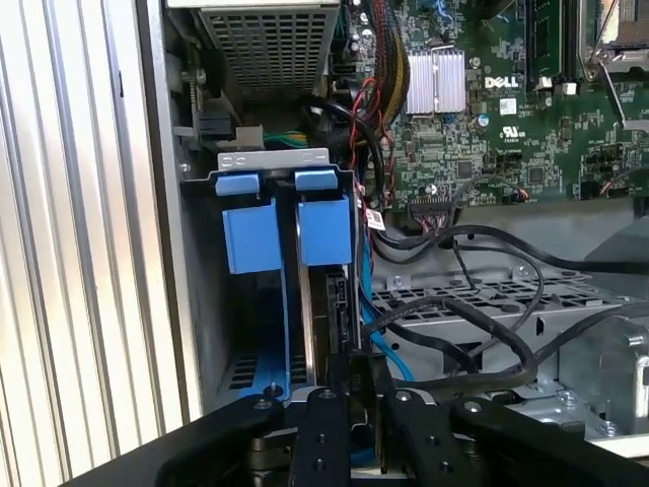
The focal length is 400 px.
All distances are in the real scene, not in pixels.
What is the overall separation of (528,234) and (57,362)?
0.39 m

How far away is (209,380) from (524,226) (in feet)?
0.90

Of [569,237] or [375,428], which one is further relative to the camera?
[569,237]

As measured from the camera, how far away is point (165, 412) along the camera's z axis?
1.067 ft

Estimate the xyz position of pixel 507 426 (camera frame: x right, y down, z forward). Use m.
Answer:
(0.042, 0.041, 0.092)

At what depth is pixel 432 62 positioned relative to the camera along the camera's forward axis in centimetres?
28.6

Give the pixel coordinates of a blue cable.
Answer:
(380, 341)

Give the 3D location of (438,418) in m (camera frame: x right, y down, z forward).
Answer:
(0.027, 0.040, 0.094)

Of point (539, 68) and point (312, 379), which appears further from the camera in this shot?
point (539, 68)

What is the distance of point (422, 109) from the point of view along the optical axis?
29.0 centimetres

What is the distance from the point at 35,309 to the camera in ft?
1.00

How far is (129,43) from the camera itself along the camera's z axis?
298mm

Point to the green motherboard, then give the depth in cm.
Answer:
(487, 122), 29.4 cm

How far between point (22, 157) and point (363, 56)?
261 mm

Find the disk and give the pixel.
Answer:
(339, 305)

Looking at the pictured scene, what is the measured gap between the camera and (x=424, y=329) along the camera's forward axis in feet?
0.76

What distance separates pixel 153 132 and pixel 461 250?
25.4 centimetres

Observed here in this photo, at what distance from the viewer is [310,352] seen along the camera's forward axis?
17.5cm

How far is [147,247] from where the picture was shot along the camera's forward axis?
1.027 ft
